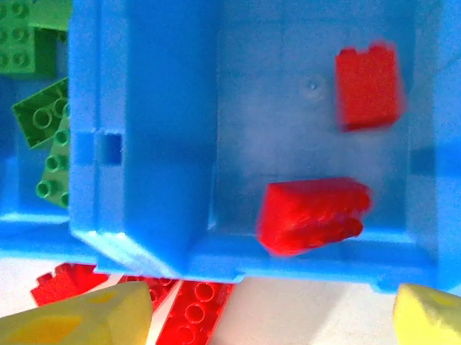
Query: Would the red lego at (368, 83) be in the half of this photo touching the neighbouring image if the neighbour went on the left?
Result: no
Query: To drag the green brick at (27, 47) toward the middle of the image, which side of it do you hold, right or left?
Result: right
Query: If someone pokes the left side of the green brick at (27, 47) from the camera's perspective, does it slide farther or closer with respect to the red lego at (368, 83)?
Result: closer
